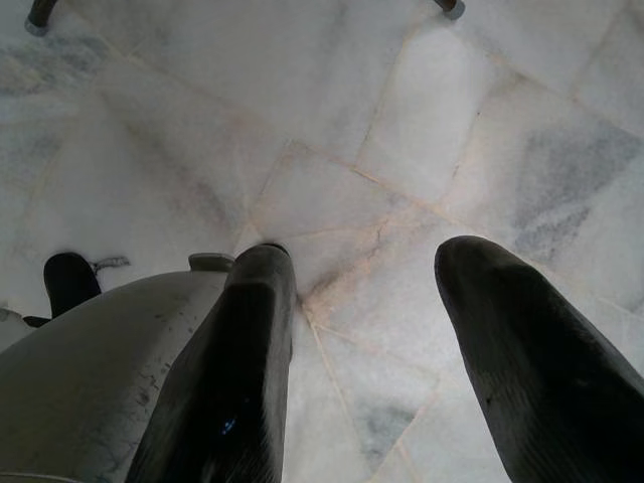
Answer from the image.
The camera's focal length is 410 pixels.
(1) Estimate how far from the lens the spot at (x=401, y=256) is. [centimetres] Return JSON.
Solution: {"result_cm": 62.7}
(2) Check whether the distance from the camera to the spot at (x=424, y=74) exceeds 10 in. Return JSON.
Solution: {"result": true}
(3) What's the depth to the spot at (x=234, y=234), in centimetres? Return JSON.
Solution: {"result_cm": 61.7}
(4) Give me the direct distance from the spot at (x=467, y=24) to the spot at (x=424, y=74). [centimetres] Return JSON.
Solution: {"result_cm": 9.7}
